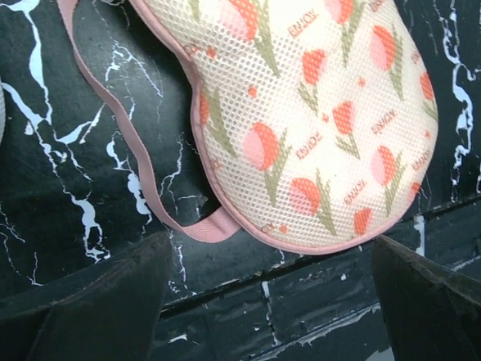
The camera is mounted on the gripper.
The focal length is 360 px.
- Would telling the robot to swing its gripper rightward in the camera frame send it toward it or away from it, with respect to the pink strap at pixel (211, 231)?
= away from it
- If the photo were rotated a quarter turn counterclockwise, would the bag at pixel (314, 123) end up nearer the bottom or top?
= top
